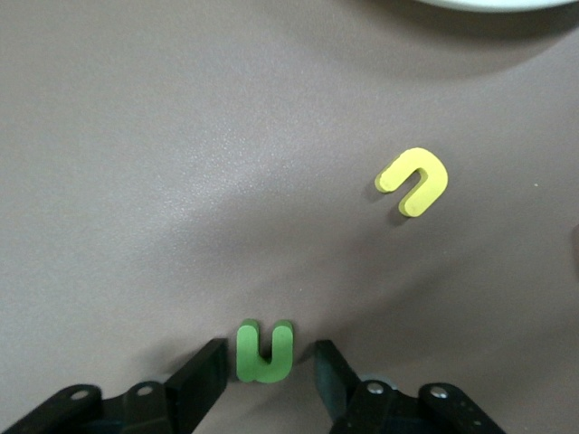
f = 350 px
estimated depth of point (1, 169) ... 14.6 cm
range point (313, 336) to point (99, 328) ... 9.2 cm
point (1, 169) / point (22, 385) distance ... 9.3 cm
